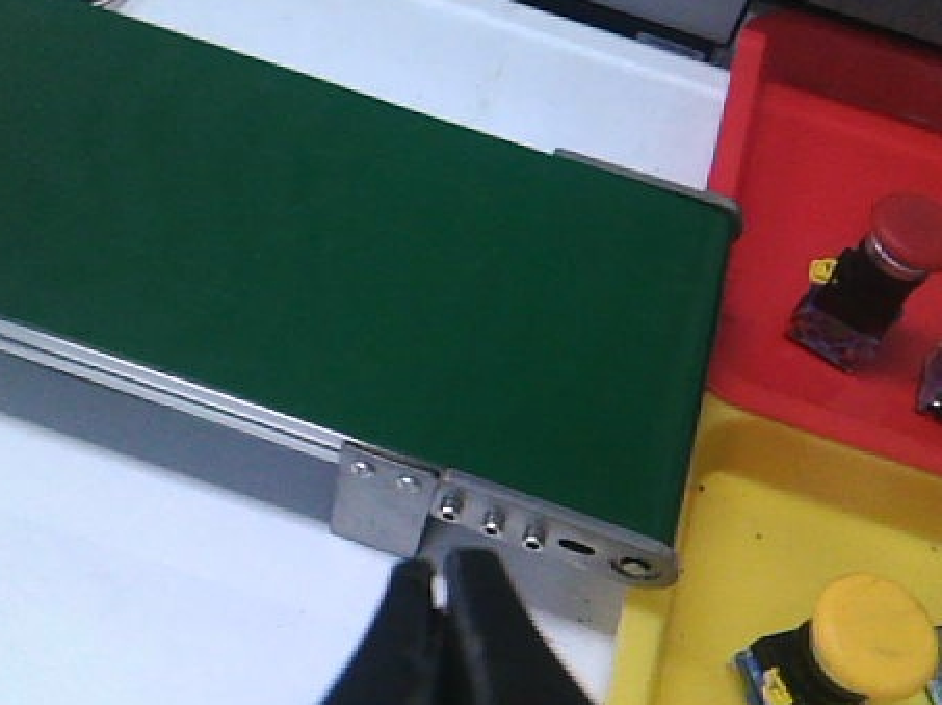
Q: With the gripper at the image centre, which of its sides is more likely to bump the yellow button seen at (874, 639), right or left?
A: Right
Q: With y pointing up, when moving the mouse from the red button seen at (916, 229) to the yellow button seen at (874, 639), is the vertical offset negative or positive?
A: Negative
Q: Suppose the planner mirrors the frame horizontally. Which side, left or right, holds the red button seen at (916, 229)?
A: Left
